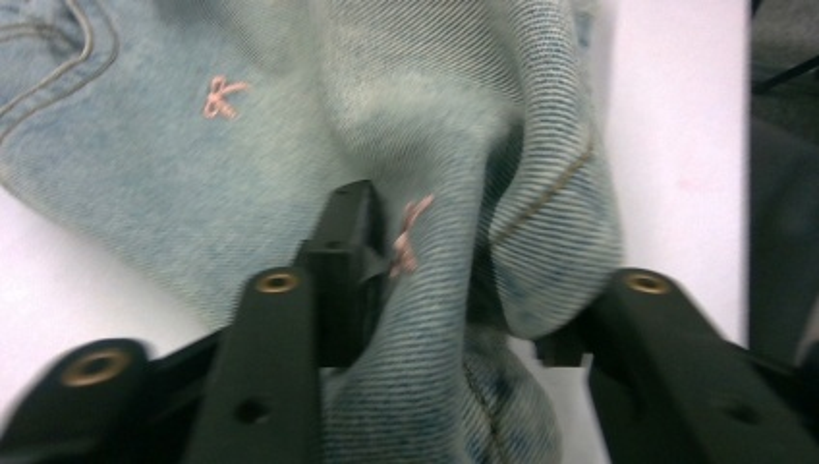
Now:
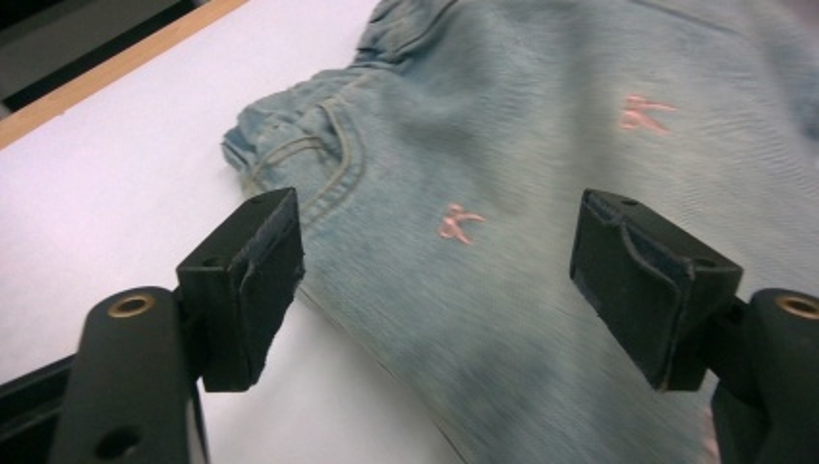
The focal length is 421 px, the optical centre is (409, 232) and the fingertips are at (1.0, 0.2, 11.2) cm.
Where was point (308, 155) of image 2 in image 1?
[29, 43]
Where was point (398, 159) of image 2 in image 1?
[162, 44]
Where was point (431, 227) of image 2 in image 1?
[195, 109]
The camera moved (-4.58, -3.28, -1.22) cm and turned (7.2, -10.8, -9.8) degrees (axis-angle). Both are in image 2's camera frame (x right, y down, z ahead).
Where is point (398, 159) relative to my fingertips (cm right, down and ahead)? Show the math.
In image 1: (162, 44)
Lens distortion: small
With the camera's turn undone = (162, 44) rotated by (-7.2, 10.8, 9.8) degrees = (294, 88)
Shift in x = 294 - 398 = -104 px
Pixels from centre = 294 - 409 = -115 px
Depth = (focal length * move right - pixels from centre * move ahead) / shift = (421 * (-4.58) - (-115) * (-1.22)) / (-104) = (-1928.18 - 140.3) / (-104) = -2068.48 / (-104) = 19.9 cm
Right of the camera = (x - centre x) * depth / focal length = (398 - 409) * 19.9 / 421 = -0.5 cm
Down from the camera = (y - centre y) * depth / focal length = (159 - 232) * 19.9 / 421 = -3.5 cm
Offset = (right, down, depth) - fingertips = (-0.5, -3.5, 19.9) - (1.0, 0.2, 11.2) = (-1.5, -3.7, 8.7) cm
If I closed now, would that point be between the fingertips? no
